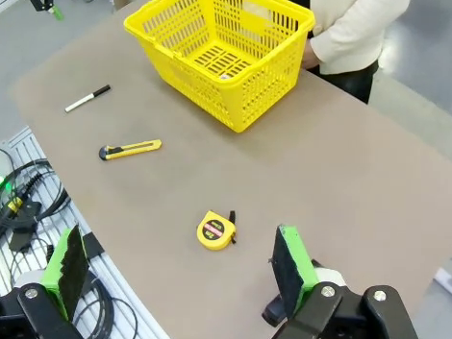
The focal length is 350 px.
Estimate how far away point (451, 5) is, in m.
2.052
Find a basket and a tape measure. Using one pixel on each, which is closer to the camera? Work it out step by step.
Basket: at (223, 42), depth ≈ 89.7 cm
Tape measure: at (216, 231), depth ≈ 57.3 cm
Depths: 57.3 < 89.7
Answer: tape measure
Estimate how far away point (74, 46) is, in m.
1.115
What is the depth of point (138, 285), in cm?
56.7
